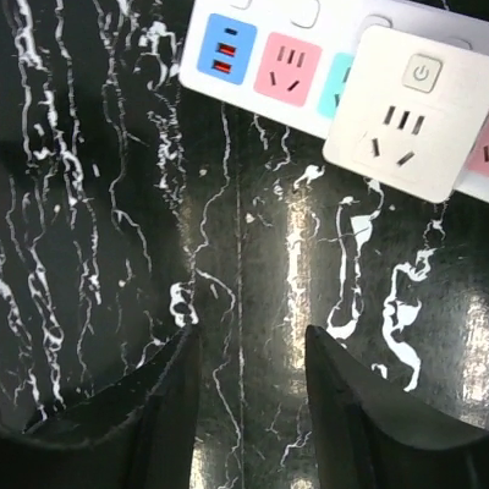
Where does the square white plug at <417, 99> sit laterally compared with the fingertips? Answer in a sentence.
The off-center distance of the square white plug at <417, 99> from the gripper centerline is 2.6 inches to the right.
In the approach direction, what's the distance between the fingertips and the square white plug at <417, 99>? Answer in a sentence.
The approach-axis offset between the TCP and the square white plug at <417, 99> is 3.8 inches.
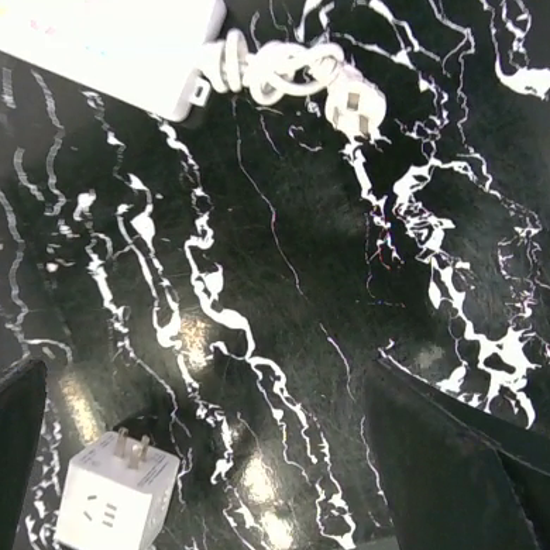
Where does the white power strip at <123, 27> sit laterally compared with the fingertips? Answer in a sentence.
The off-center distance of the white power strip at <123, 27> from the gripper centerline is 1.9 inches to the left.
In the approach direction, what's the distance between the fingertips and the white power strip at <123, 27>? Answer in a sentence.
The approach-axis offset between the TCP and the white power strip at <123, 27> is 10.3 inches.
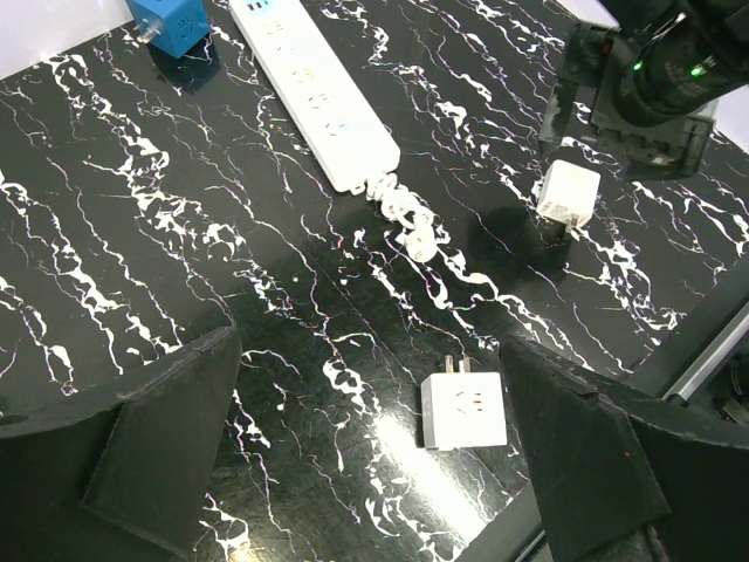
Where does the white adapter plug at <568, 196> sit laterally compared with the fingertips? Answer in a sentence.
The off-center distance of the white adapter plug at <568, 196> from the gripper centerline is 8.1 inches to the right.
In the approach direction, what's the distance between the fingertips and the white adapter plug at <568, 196>? Answer in a sentence.
The approach-axis offset between the TCP and the white adapter plug at <568, 196> is 12.1 inches.
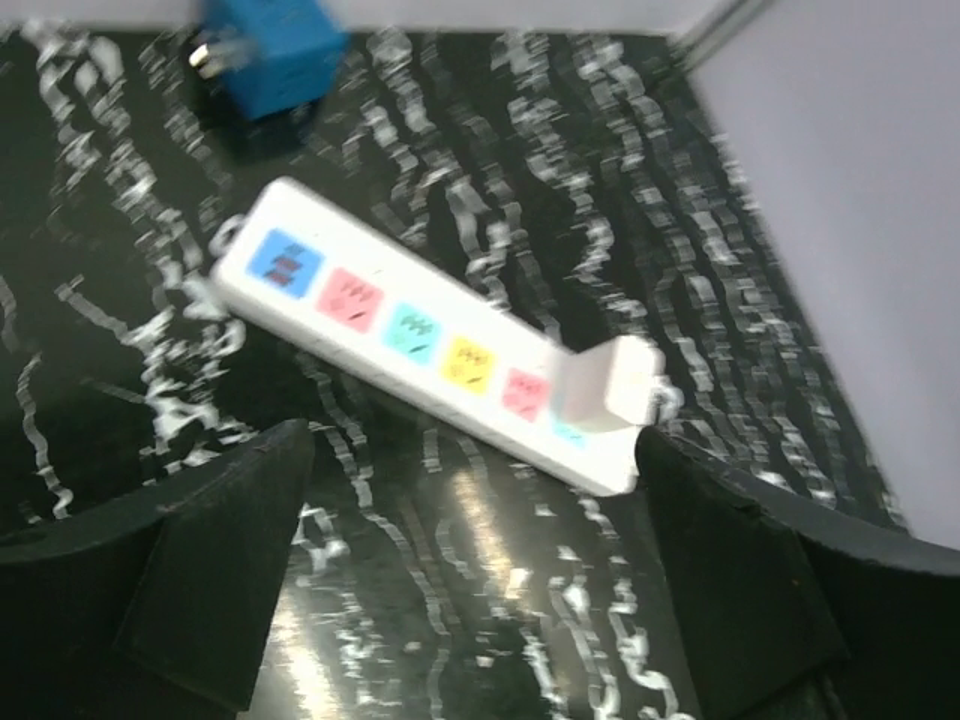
Where does the white power strip at <308, 273> sit laterally compared with the fingertips? Answer in a sentence.
The off-center distance of the white power strip at <308, 273> from the gripper centerline is 3.9 inches to the left.
In the approach direction, what's the distance between the fingertips and the white power strip at <308, 273>? Answer in a sentence.
The approach-axis offset between the TCP and the white power strip at <308, 273> is 7.0 inches.
